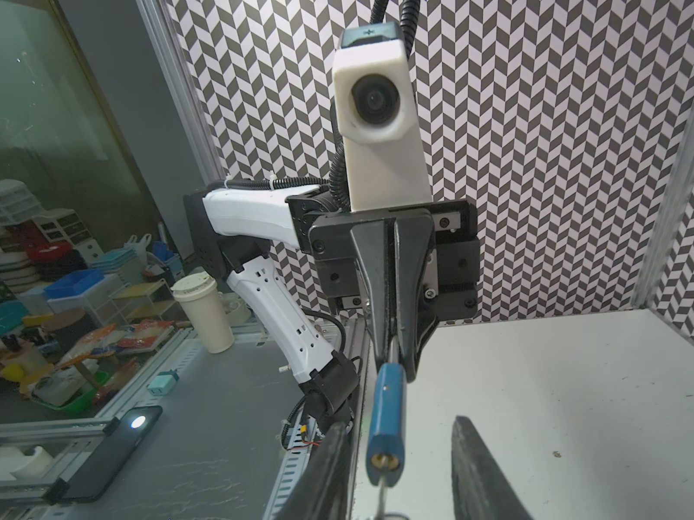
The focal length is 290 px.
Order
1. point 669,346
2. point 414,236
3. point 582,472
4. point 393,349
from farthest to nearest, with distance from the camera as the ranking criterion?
point 669,346, point 582,472, point 414,236, point 393,349

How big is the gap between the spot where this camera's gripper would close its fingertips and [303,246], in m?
0.261

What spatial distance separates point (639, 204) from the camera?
581 mm

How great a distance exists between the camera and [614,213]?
599 mm

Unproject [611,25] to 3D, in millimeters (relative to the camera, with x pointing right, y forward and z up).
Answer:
(479, 478, 405)

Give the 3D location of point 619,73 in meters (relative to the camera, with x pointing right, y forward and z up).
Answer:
(0.526, 0.502, 0.343)

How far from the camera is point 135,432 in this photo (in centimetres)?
62.2

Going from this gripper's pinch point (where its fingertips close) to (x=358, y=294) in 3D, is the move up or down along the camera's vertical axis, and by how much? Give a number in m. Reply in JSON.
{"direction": "up", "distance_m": 0.034}

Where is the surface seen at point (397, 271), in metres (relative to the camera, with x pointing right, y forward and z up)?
(0.023, 0.126, -0.005)

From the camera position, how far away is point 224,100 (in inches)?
25.93

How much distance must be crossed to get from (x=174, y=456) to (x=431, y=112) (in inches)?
31.23

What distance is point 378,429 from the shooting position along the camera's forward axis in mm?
73

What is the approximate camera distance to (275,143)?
2.214ft

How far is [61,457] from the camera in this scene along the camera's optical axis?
0.631 m

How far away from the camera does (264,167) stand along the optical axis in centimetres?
70.0

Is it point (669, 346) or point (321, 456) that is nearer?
point (321, 456)

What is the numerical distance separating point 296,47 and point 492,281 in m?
0.657

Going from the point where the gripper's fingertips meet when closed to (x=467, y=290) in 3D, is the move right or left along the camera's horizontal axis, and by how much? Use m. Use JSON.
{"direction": "right", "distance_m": 0.061}

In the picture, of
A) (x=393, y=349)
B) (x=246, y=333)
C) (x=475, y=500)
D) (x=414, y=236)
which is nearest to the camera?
(x=475, y=500)

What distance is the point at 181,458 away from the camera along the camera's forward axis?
0.559 metres

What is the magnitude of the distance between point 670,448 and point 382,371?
601mm

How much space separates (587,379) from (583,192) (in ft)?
1.277

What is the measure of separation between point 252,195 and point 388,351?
0.312 meters

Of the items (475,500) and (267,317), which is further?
(267,317)

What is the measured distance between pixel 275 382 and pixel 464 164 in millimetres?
625

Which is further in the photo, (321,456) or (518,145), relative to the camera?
(518,145)

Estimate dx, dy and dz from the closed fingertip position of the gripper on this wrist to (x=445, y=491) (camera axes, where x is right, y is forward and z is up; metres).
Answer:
(0.131, 0.305, -0.269)
